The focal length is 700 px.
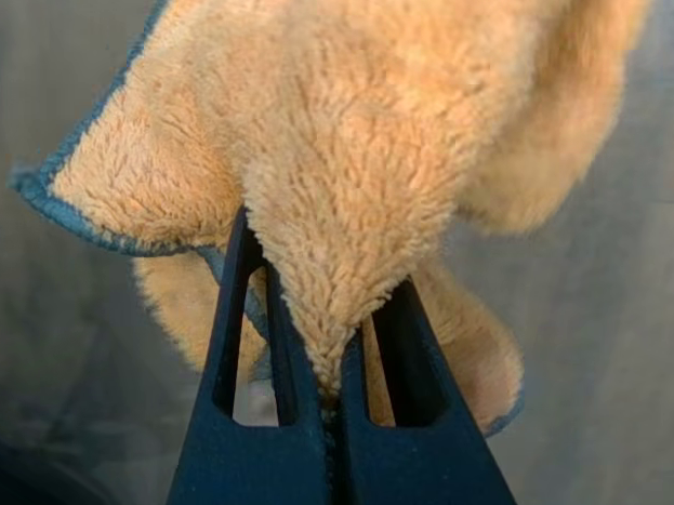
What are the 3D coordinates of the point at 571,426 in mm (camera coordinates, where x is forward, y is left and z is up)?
(545, -172, -129)

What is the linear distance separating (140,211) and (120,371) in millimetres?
399

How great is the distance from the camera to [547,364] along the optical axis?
520mm

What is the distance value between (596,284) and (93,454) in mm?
388

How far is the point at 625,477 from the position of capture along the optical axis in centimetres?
57.0

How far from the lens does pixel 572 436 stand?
54.9 cm

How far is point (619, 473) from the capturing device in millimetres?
567

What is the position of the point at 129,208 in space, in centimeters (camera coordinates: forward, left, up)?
(12.7, 4.0, 0.9)

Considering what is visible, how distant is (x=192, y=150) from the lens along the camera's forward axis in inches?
4.83

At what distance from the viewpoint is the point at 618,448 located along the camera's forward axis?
0.56 m

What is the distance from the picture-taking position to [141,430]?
517 mm

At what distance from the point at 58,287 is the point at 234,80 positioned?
40.3 cm

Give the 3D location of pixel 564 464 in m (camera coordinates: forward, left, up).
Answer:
(0.559, -0.170, -0.161)

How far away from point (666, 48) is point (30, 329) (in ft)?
1.49

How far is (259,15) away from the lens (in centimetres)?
10.7

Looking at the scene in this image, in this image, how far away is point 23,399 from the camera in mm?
500

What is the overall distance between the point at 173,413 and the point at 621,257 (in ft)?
1.09

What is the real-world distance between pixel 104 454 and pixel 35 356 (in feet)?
0.32
